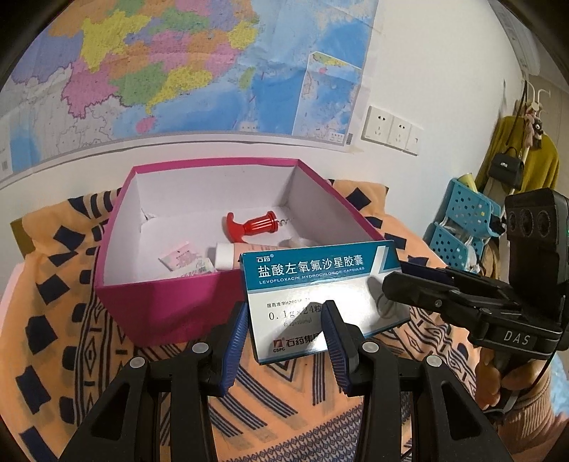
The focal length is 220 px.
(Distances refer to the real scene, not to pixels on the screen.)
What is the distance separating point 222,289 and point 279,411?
129 mm

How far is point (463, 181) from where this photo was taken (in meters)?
0.64

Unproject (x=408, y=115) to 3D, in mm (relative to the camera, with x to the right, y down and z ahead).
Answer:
(328, -359, 433)

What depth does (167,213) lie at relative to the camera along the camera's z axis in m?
0.34

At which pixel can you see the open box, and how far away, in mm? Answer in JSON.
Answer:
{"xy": [170, 306], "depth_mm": 157}

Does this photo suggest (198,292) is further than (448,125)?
No

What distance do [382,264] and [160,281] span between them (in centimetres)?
15.8

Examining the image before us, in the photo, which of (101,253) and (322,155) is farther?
(322,155)

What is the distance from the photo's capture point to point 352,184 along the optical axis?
0.49 m

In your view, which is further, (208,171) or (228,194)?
(228,194)

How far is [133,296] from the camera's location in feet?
0.44

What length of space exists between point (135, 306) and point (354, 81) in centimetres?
51.7

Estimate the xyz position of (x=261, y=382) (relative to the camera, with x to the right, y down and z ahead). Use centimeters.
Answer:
(-2.4, 13.1, 18.8)

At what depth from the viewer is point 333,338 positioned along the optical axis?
0.300ft

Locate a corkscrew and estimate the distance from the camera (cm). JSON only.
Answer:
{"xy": [254, 224], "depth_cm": 34.4}

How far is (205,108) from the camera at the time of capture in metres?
0.29

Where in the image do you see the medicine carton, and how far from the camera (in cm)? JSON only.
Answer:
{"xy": [319, 291], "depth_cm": 12.9}

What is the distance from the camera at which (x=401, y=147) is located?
19.34 inches

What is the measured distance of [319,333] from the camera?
0.396 feet

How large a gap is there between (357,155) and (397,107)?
0.582 ft
